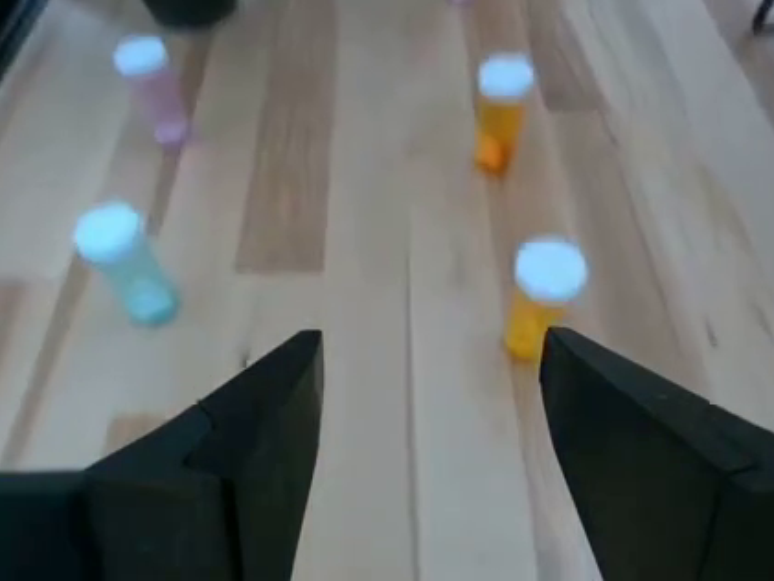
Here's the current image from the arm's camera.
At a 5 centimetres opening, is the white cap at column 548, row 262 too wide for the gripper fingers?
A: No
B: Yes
A
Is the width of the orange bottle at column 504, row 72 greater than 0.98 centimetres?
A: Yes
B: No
A
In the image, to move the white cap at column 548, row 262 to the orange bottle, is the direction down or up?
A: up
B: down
A
